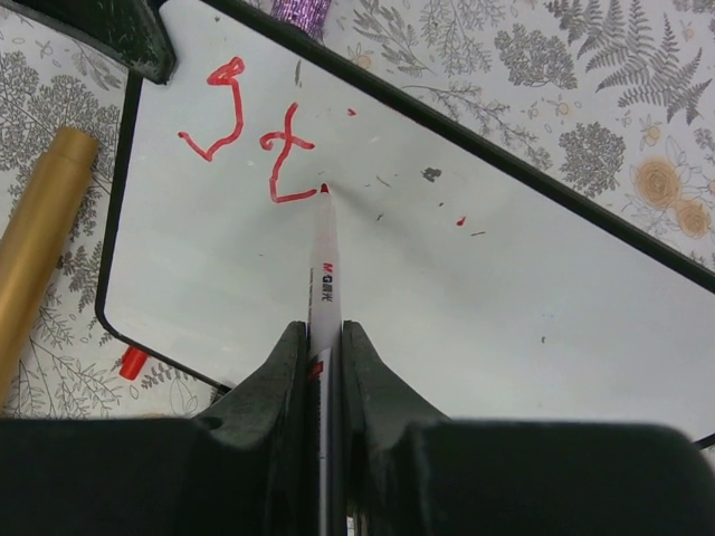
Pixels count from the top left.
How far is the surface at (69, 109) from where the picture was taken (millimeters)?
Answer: Estimated at 315 millimeters.
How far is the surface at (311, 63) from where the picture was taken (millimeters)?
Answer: Estimated at 168 millimeters.
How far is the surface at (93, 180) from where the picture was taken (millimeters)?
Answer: Estimated at 313 millimeters.
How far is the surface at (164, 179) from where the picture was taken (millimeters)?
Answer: Estimated at 208 millimeters.
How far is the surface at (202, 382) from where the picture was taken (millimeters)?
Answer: Estimated at 311 millimeters.
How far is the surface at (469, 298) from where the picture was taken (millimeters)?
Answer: Estimated at 215 millimeters.
